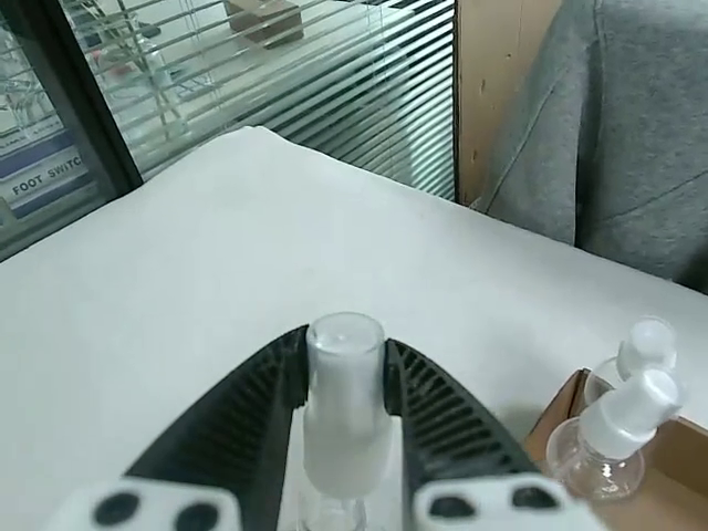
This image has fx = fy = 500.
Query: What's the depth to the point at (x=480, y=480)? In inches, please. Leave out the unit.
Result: 3.2
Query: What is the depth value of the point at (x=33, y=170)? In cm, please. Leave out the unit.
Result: 57.7
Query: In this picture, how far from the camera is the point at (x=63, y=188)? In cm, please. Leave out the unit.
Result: 58.4
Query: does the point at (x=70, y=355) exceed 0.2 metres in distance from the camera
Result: yes
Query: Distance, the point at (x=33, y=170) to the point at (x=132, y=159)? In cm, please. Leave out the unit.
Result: 11.0
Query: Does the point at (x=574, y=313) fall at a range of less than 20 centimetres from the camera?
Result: no
